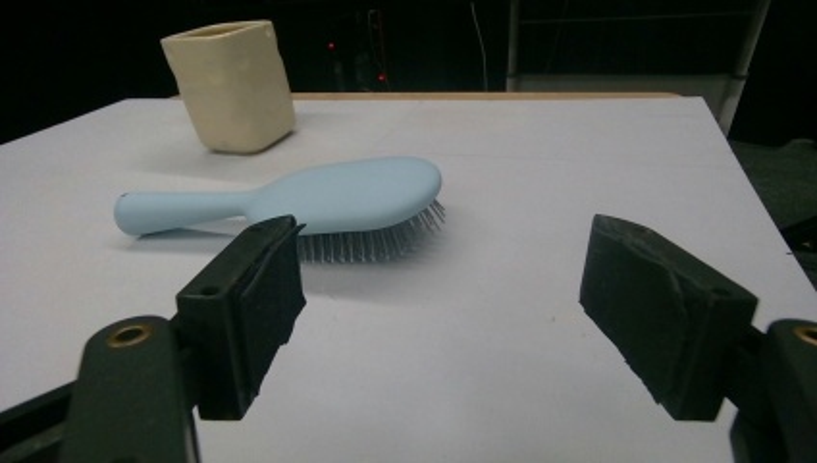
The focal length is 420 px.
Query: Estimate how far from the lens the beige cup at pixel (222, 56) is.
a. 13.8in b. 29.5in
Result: a
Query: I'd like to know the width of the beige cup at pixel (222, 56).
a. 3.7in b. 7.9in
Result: a
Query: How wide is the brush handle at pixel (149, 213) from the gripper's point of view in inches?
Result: 0.8in
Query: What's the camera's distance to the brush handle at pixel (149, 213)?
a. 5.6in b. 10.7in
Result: b
